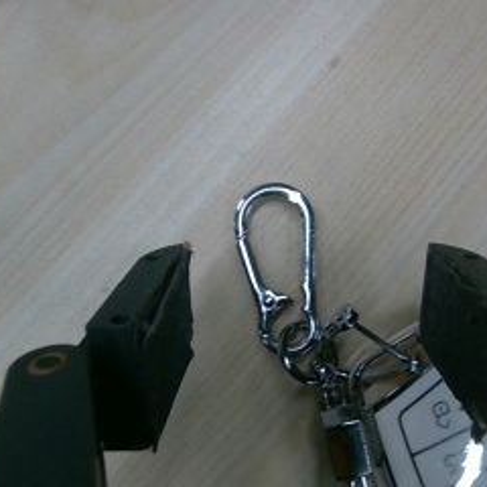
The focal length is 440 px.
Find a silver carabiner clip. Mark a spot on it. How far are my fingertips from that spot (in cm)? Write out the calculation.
Where the fingertips would meet: pixel (313, 268), depth ≈ 11.2 cm
Silver carabiner clip: pixel (272, 301), depth ≈ 11.8 cm
Forward = object depth − fingertip depth = 11.8 − 11.2 = 0.6 cm
Right of the fingertips ≈ -1.0 cm
Down from the fingertips ≈ 0.9 cm
Straight-line distance = √(forward² + right² + down²) = √(0.6² + (-1.0)² + 0.9²) = 1.5 cm
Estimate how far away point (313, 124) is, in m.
0.12
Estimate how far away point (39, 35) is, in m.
0.13
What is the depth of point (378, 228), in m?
0.12
